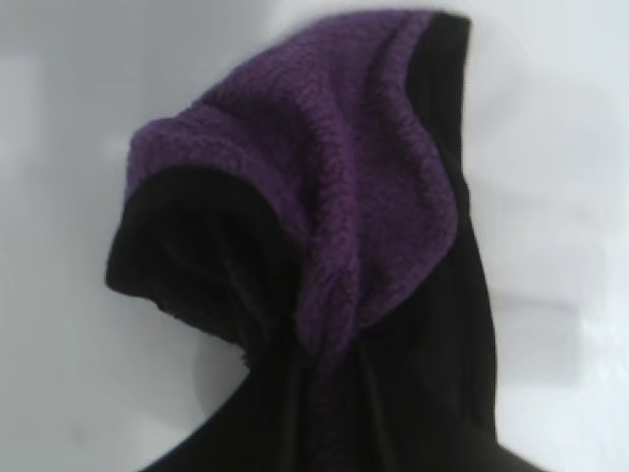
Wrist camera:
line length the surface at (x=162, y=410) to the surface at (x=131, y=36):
0.10 m.
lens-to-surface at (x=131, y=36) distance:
0.12 m.
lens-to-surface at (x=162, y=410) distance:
0.14 m.
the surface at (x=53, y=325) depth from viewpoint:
0.14 m.
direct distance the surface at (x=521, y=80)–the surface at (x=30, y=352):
0.14 m.
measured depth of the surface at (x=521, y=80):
0.12 m.
